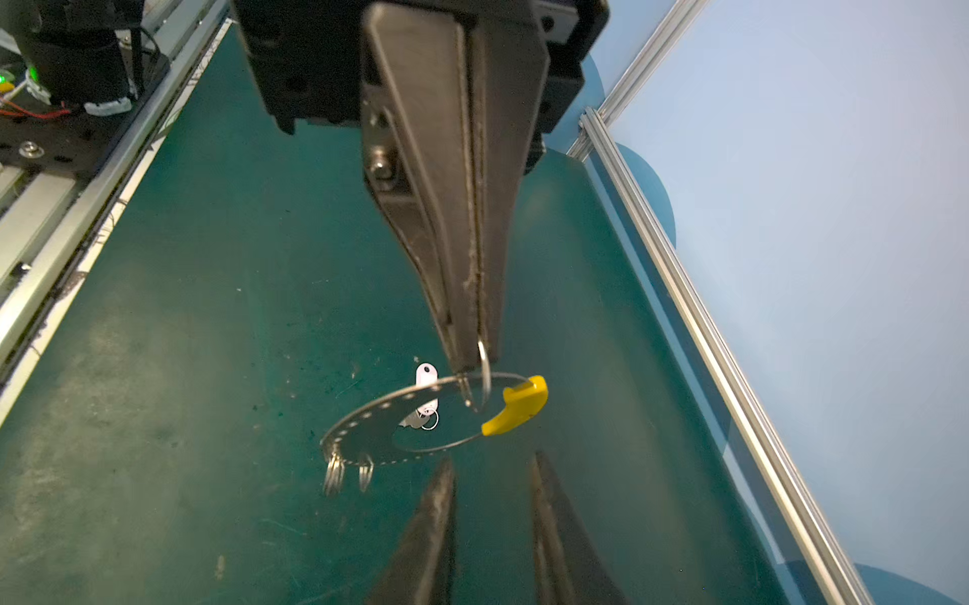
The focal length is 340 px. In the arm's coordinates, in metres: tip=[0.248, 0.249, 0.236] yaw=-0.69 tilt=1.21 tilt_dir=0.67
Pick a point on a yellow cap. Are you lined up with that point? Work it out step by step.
Yellow cap: pixel (533, 389)
Spot straight below the gripper: (337, 535)
Gap right in the picture ≈ 0.011 m
Gap up in the picture ≈ 0.020 m
Picture right, in the arm's axes = (cos(yaw), sin(yaw)) = (cos(-0.69), sin(-0.69)) = (0.771, -0.637)
Picture up, in the arm's axes = (-sin(yaw), cos(yaw)) = (0.637, 0.771)
Move = gap right × picture right + gap up × picture up = 0.011 × (0.771, -0.637) + 0.020 × (0.637, 0.771) = (0.021, 0.008) m
Goal = tip + move = (0.248, 0.249) + (0.021, 0.008) = (0.269, 0.257) m
Length of the move = √(0.021² + 0.008²) = 0.022 m
Lined up (within 0.02 m)? 0.022 ≥ 0.02, so no
